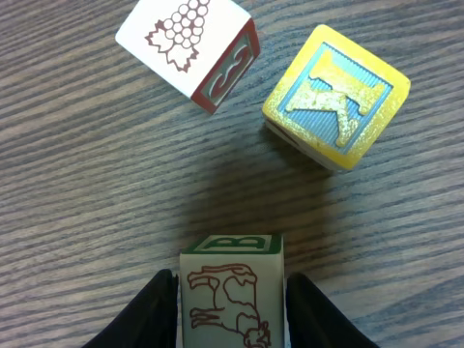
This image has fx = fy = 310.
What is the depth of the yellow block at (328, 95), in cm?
8.5
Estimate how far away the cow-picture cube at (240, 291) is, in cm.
8.4
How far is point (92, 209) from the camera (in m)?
0.127
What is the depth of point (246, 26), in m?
0.092
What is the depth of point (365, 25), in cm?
11.3
